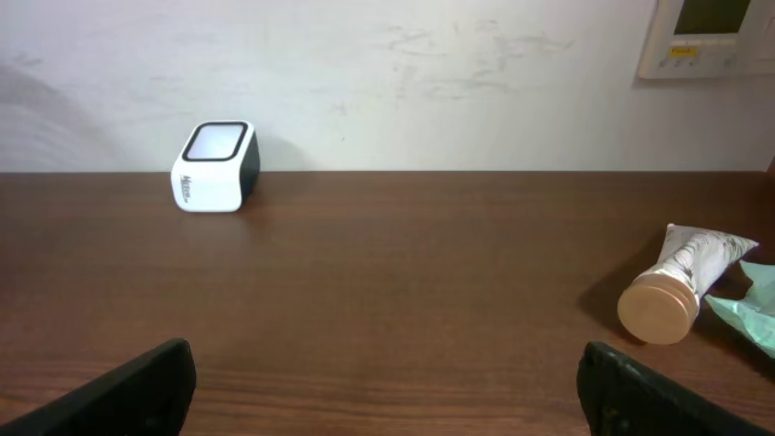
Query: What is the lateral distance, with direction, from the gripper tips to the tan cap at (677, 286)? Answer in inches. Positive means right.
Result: +8.5
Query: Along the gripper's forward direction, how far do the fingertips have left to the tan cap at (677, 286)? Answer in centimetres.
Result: 17.0
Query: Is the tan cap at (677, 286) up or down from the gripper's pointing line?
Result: down
